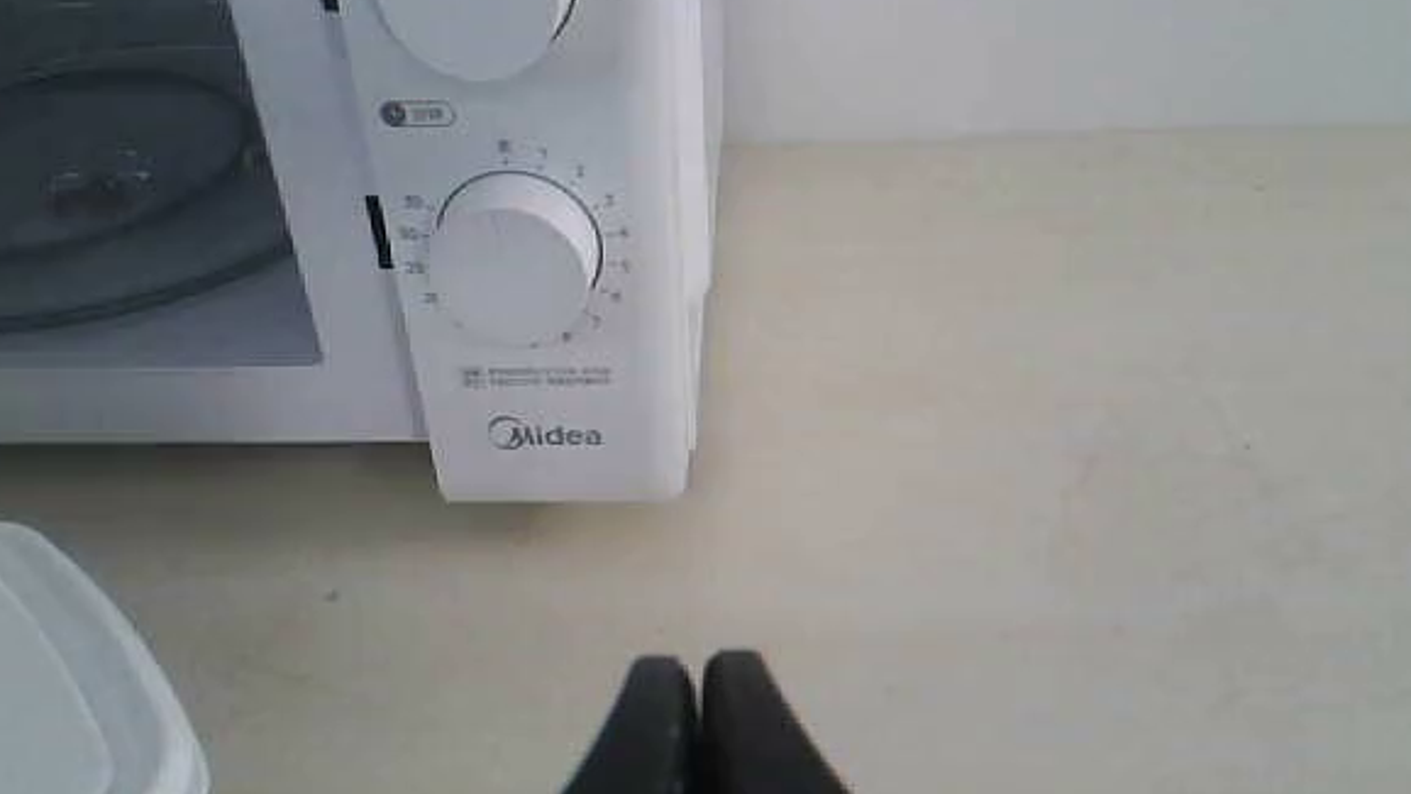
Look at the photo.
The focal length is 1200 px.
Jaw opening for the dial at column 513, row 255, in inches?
1.8 inches
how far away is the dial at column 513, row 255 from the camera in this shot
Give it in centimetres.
32.7 centimetres
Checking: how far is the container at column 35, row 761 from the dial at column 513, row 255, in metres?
0.164 metres
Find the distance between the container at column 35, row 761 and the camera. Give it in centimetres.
26.4 centimetres
